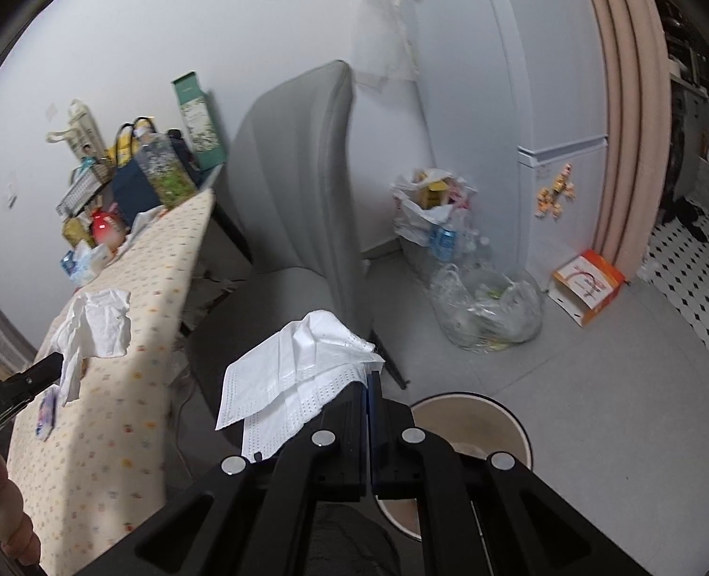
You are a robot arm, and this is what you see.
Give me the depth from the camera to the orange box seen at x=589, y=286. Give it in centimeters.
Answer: Around 77.9 cm
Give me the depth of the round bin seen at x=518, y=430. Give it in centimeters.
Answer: Around 34.0 cm
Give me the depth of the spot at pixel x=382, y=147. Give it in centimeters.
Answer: Around 104.7 cm
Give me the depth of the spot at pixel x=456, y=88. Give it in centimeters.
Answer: Around 68.8 cm
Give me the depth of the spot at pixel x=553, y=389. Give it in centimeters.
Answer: Around 70.6 cm
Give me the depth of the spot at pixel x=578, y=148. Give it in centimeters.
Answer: Around 59.0 cm
